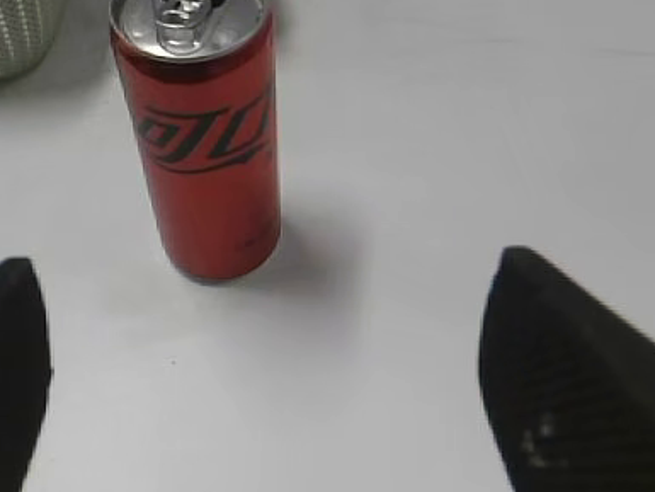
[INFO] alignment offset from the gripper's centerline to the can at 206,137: 1.8 centimeters to the left and 4.1 centimeters down
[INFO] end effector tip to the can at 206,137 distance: 16.7 centimeters
